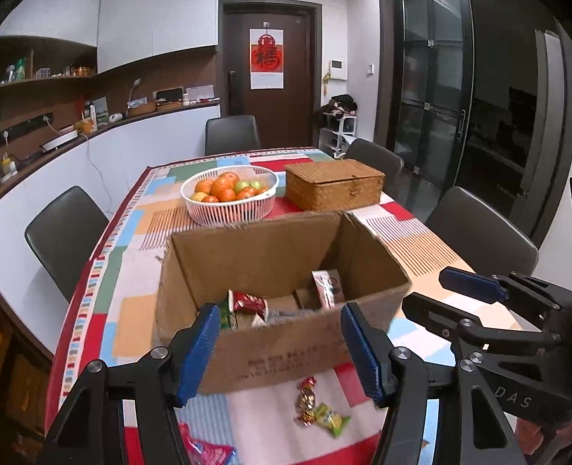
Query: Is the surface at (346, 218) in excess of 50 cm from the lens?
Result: no
